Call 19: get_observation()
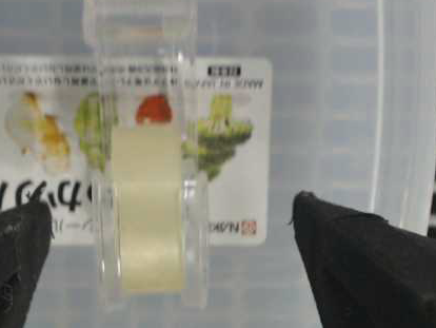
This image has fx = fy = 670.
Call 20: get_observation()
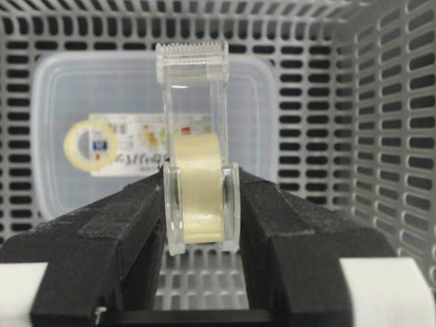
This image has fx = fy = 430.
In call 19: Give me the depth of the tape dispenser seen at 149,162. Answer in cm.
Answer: ~16.6 centimeters
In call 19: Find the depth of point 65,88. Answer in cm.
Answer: ~19.3 centimeters
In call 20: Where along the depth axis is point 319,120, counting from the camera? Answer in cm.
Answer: ~46.0 centimeters
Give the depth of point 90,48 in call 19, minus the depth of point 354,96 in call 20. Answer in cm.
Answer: -24.0 centimeters
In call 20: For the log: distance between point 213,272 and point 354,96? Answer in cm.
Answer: ~22.3 centimeters
